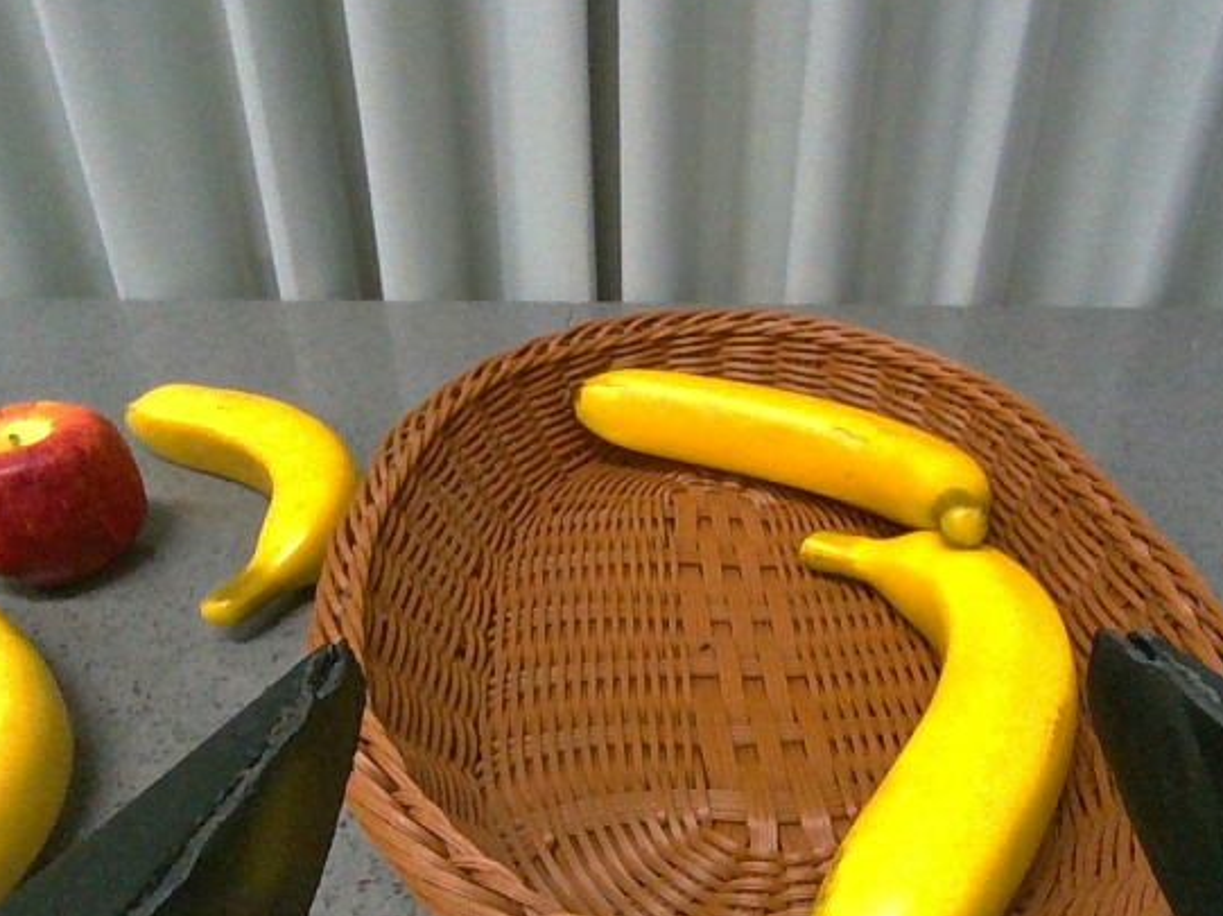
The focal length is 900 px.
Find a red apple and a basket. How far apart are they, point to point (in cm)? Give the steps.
Red apple: pixel (39, 491), depth ~ 32.3 cm
Basket: pixel (636, 718), depth ~ 28.1 cm
Offset across the image ~ 22.6 cm
Depth offset = 32.3 - 28.1 = 4.2 cm
Total distance = sqrt(offset across the image**2 + depth offset**2) = sqrt(22.6**2 + 4.2**2) = 23.0 cm
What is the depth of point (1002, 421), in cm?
34.7
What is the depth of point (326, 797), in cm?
9.0
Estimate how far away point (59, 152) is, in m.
0.624
